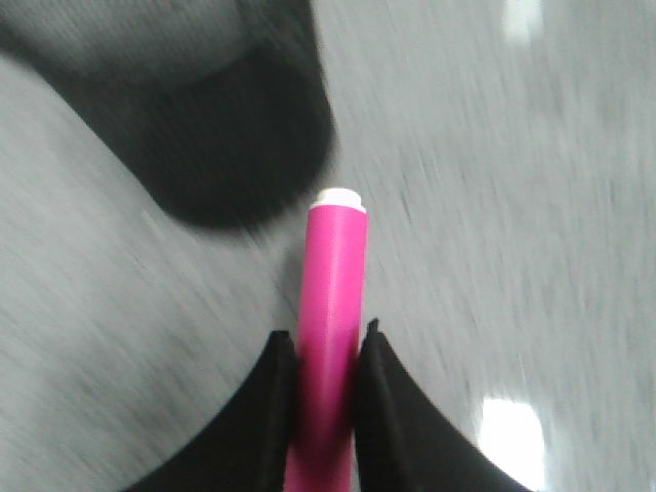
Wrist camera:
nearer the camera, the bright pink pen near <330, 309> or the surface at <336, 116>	The bright pink pen near <330, 309>
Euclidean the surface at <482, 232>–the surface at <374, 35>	115 millimetres
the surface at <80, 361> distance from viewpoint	202 millimetres
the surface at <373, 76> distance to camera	246 millimetres
